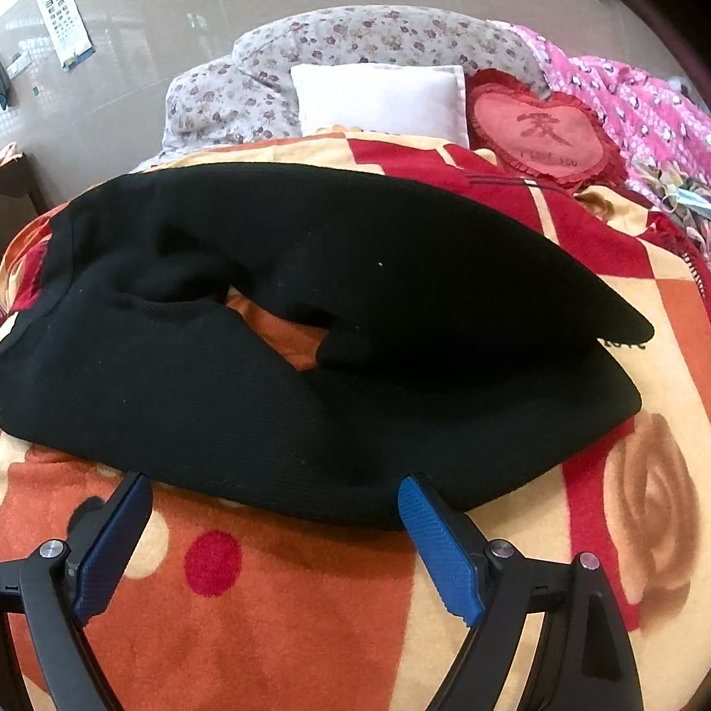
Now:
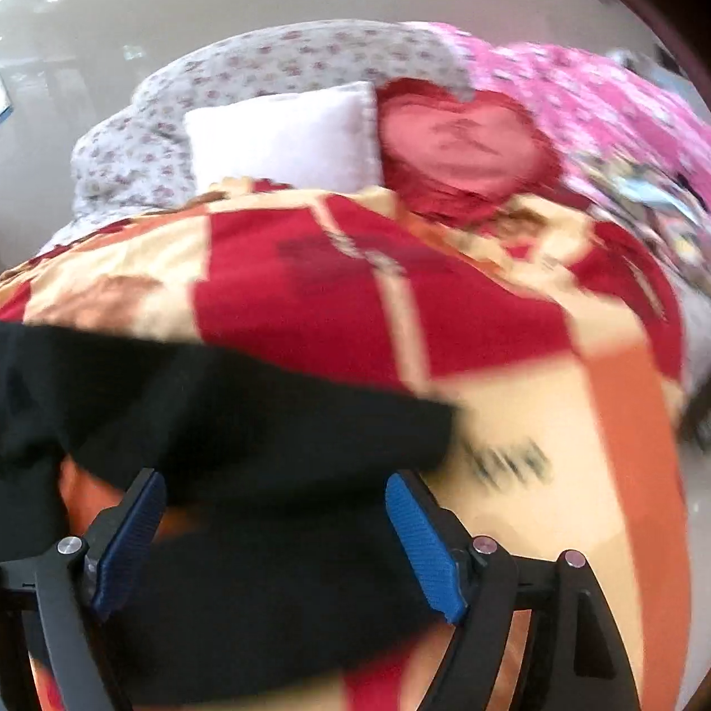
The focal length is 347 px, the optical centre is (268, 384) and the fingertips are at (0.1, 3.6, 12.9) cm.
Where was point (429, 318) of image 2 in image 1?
[562, 223]
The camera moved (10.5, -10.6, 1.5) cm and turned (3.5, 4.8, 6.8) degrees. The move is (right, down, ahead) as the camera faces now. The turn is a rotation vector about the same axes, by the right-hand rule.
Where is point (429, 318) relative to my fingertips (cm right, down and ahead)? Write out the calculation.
In image 1: (562, 223)
Lens distortion: too large to triangulate
Estimated depth ≈ 19.4 cm
Right of the camera ≈ 9.9 cm
Down from the camera ≈ -4.0 cm
From the fingertips = (right, down, depth) − fingertips = (9.9, -4.0, 19.4) − (0.1, 3.6, 12.9) = (9.8, -7.6, 6.5) cm
Would closing now pinch that exact spot? no
